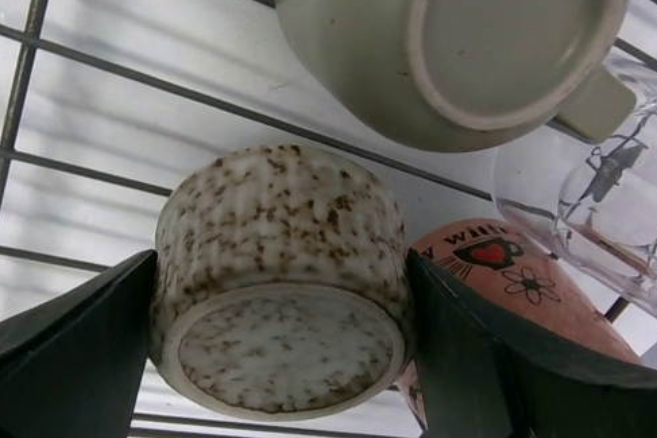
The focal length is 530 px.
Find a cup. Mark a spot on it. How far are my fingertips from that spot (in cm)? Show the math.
Where the fingertips would meet: at (280, 264), depth ~ 14.9 cm
Cup: at (455, 6), depth ~ 8.8 cm
Forward = object depth - fingertip depth = 8.8 - 14.9 = -6.1 cm
Right of the fingertips ~ 3.1 cm
Down from the fingertips ~ -5.0 cm
Distance = sqrt(forward**2 + right**2 + down**2) = sqrt((-6.1)**2 + 3.1**2 + (-5.0)**2) = 8.5 cm
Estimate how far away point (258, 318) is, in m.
0.112
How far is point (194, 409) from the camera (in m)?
0.235
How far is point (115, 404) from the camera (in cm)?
11.6
